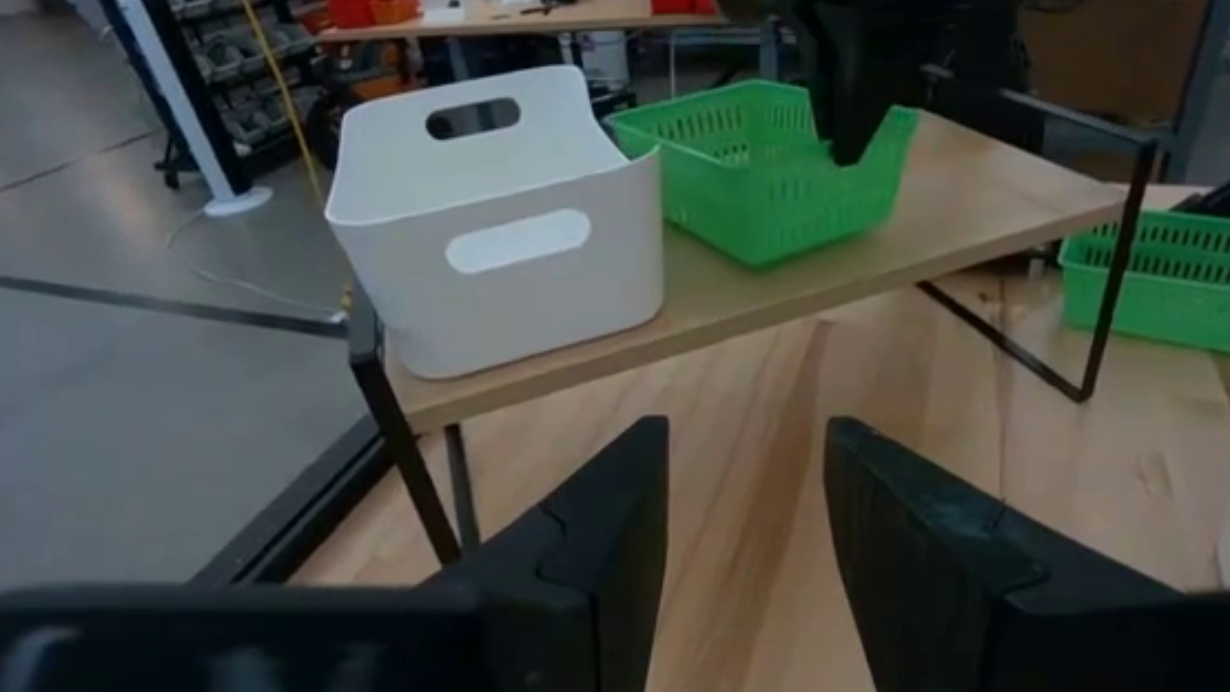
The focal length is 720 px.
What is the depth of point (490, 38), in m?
3.122
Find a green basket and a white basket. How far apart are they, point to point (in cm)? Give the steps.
Green basket: pixel (761, 194), depth ≈ 33.1 cm
White basket: pixel (495, 222), depth ≈ 27.4 cm
Gap in the image plane ≈ 10.9 cm
Depth gap = 33.1 − 27.4 = 5.7 cm
Total distance = √(gap in the image plane² + depth gap²) = √(10.9² + 5.7²) = 12.3 cm
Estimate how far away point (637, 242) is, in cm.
30.3
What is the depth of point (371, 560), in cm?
42.7
